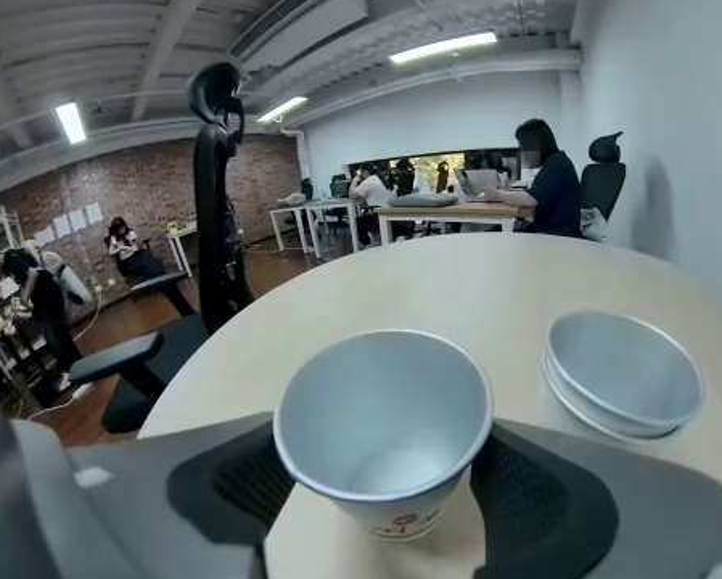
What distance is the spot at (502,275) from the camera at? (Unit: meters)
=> 0.38
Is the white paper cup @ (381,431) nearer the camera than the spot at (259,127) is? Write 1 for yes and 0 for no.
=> 1
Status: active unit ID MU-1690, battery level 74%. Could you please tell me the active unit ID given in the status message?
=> The unit ID is MU-1690.
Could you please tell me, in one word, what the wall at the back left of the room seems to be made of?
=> Brick
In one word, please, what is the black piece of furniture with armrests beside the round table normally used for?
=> Sitting
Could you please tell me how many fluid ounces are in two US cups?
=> 16 US fluid ounces
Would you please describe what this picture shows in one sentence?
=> A gripper is positioned around a paper cup on a round table, with more stacked cups to the right and people sitting and working in an office behind.
